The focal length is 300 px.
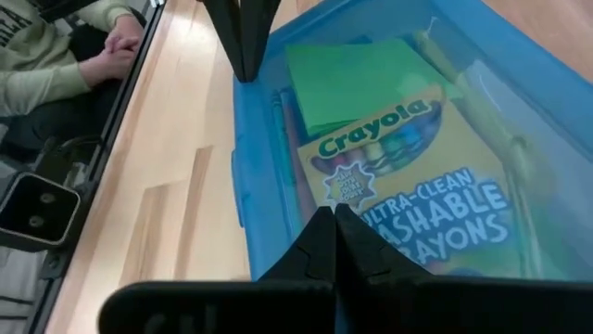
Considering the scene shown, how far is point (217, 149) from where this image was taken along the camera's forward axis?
189 millimetres

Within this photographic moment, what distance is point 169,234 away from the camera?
0.173 metres

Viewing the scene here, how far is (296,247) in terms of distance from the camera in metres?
0.073

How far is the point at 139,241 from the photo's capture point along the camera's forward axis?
0.581 feet

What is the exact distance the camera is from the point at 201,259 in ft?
0.525

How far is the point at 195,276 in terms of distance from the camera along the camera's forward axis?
157 millimetres

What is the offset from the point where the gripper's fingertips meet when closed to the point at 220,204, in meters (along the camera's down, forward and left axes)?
(0.002, 0.062, 0.056)

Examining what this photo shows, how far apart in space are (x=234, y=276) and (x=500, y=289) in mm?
134

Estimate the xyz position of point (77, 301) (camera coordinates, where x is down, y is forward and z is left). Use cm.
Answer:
(7.8, 17.3, 13.0)

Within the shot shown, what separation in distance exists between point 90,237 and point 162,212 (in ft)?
0.179

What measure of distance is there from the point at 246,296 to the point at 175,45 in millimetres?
265

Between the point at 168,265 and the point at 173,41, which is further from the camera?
the point at 173,41

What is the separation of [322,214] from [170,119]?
16.3 cm

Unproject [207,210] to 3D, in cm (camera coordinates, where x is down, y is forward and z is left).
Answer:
(2.4, 17.2, 5.3)

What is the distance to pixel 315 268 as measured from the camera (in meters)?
0.063

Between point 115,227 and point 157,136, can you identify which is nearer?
point 115,227

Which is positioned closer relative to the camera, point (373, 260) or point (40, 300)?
point (373, 260)

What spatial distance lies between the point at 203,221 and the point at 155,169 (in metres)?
0.058

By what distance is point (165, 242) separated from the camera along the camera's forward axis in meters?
0.171

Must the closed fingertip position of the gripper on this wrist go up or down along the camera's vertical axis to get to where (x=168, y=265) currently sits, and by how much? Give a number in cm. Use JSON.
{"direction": "down", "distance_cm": 3.5}

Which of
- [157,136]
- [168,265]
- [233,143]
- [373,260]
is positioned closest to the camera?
[373,260]

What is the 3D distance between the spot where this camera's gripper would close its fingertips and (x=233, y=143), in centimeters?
9.9

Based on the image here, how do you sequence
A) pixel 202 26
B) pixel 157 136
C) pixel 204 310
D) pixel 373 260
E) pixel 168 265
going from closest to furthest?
pixel 204 310 → pixel 373 260 → pixel 168 265 → pixel 157 136 → pixel 202 26

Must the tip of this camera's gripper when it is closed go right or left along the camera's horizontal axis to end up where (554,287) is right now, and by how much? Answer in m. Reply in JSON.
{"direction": "right", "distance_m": 0.020}

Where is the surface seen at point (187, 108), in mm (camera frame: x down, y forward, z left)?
(-43, 214, 80)

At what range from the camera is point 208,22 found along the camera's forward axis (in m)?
0.250

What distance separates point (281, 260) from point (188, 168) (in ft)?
0.465
